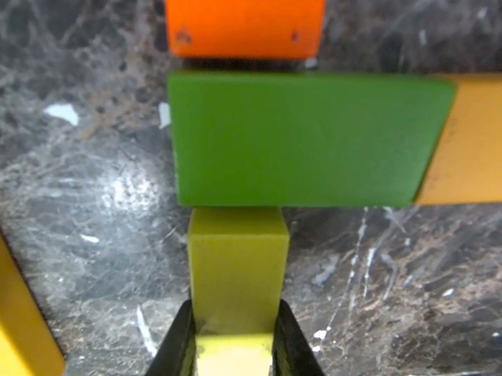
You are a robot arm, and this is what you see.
Q1. To line the hand up with the orange-yellow block at pixel (501, 137), how far left or right, and how far up or down? (Unit: centimeters) A rough figure will do. Don't use digits.
A1. six centimetres to the right; seven centimetres up

Q2. how far should the hand go to the side and up or down to be in front of the green block at pixel (301, 141)
(Unit: centimeters) A rough figure will do. Don't use digits.
A2. one centimetre to the right; seven centimetres up

Q3. How far is the orange block at pixel (246, 4) from the tool's pointing line, up or down, in the wrist camera image? (Unit: centimeters) A rough figure will do. Don't use digits.
A3. nine centimetres up

Q4. What's the planar correction from the current tool axis to the yellow block at pixel (238, 267)? (Unit: centimeters) A rough figure will do. Don't use digits.
A4. zero centimetres to the right; three centimetres up

